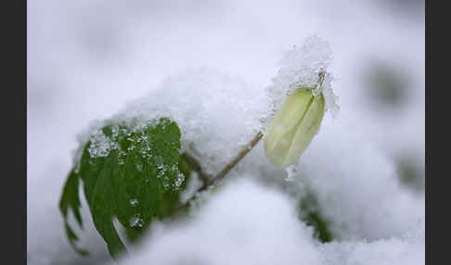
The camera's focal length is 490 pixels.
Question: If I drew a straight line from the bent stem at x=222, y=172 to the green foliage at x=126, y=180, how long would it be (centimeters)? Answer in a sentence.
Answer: The actual distance between the bent stem at x=222, y=172 and the green foliage at x=126, y=180 is close to 1.9 centimeters.

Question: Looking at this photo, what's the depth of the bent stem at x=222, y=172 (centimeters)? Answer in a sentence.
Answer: From the viewpoint of this photo, the bent stem at x=222, y=172 is 9.6 centimeters away.

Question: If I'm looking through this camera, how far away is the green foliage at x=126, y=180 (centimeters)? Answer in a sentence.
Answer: From the viewpoint of this photo, the green foliage at x=126, y=180 is 8.8 centimeters away.

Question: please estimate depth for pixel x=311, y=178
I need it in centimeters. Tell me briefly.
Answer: The distance between the lens and pixel x=311, y=178 is 10.5 centimeters.

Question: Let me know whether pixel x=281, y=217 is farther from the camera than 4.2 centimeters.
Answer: yes

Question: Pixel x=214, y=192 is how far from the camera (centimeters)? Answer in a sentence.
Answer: The estimated depth of pixel x=214, y=192 from the camera is 9.9 centimeters.

